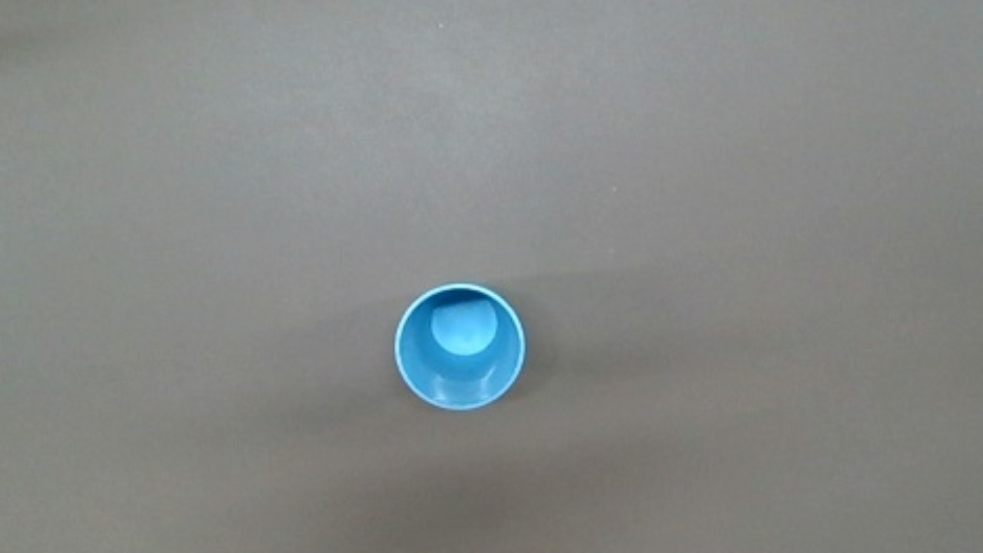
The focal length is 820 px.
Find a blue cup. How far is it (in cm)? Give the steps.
Location: (461, 345)
Opposite edges: (395, 346), (526, 346)
Size in pixels = 526 - 395 = 131 px
Actual size ≈ 8.7 cm
Depth = focal length × actual size / size in pixels = 820 × 8.7 / 131 = 54.5 cm
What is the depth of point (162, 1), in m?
0.54
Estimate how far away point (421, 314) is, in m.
0.57
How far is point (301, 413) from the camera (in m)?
0.60
